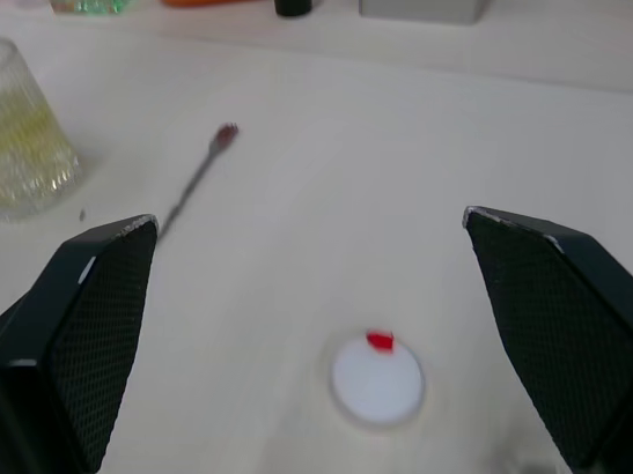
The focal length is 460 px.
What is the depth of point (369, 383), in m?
0.182
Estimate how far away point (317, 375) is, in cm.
19.6
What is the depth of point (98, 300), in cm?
7.0
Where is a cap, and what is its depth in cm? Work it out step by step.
Position in the image: (377, 380)
Edge pixels: (343, 346), (412, 414)
Apparent size = sqrt((412 - 343)^2 + (414 - 346)^2) = 97 px
Actual size ≈ 3.8 cm
Distance = focal length * actual size / apparent size = 460 * 3.8 / 97 = 18.0 cm
